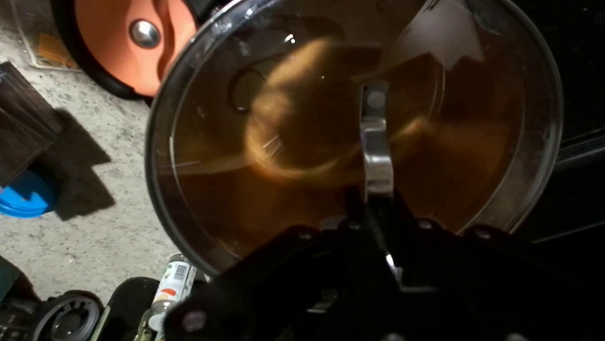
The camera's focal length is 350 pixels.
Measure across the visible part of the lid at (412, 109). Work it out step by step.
Real size ~ 21.5 cm
Edges: (147, 146), (560, 90)
Size in pixels = sqrt((560 - 147)**2 + (146 - 90)**2) = 417 px
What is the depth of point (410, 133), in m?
0.23
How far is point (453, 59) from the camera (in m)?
0.19
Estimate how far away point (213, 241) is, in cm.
21.5
